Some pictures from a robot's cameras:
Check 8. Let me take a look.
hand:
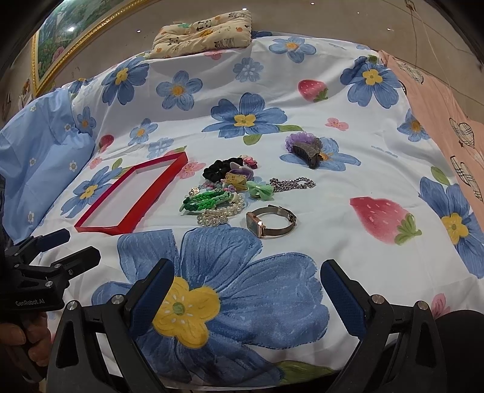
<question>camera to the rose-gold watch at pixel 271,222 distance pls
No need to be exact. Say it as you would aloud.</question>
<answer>Twenty-five centimetres.</answer>
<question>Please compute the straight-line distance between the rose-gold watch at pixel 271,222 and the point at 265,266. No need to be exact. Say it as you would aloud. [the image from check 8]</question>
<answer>Eight centimetres.</answer>
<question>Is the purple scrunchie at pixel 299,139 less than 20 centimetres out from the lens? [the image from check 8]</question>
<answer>No.</answer>
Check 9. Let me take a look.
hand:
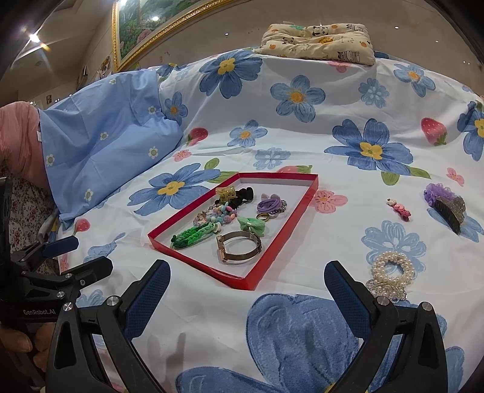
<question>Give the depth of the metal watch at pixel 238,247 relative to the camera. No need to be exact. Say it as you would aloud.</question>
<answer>Twenty-six centimetres.</answer>
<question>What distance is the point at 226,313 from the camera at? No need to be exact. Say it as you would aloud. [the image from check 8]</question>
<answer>Sixteen centimetres.</answer>
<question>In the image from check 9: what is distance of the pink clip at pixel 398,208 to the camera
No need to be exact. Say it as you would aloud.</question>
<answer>Twenty-four centimetres.</answer>
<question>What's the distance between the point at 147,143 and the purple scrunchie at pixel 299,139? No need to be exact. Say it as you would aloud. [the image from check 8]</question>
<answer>Fifty-four centimetres.</answer>
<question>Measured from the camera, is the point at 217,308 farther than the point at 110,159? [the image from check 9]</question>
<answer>No.</answer>
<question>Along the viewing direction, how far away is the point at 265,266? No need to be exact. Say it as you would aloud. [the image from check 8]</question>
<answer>Eighteen centimetres.</answer>
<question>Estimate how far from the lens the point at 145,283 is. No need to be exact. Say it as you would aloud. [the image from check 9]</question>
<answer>Eight centimetres.</answer>
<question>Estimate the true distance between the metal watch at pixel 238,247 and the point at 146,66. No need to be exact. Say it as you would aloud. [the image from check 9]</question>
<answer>One hundred forty-nine centimetres.</answer>
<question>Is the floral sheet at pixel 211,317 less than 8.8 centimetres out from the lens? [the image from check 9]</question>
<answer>No.</answer>
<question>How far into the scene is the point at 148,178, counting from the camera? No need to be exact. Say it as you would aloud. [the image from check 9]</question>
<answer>Sixty centimetres.</answer>
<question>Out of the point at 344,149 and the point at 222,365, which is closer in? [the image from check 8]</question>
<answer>The point at 222,365.</answer>
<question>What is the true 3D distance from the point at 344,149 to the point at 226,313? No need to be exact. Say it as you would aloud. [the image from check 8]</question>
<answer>Forty-three centimetres.</answer>
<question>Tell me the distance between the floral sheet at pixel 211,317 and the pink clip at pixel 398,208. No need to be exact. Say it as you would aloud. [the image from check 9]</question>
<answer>Thirty-three centimetres.</answer>
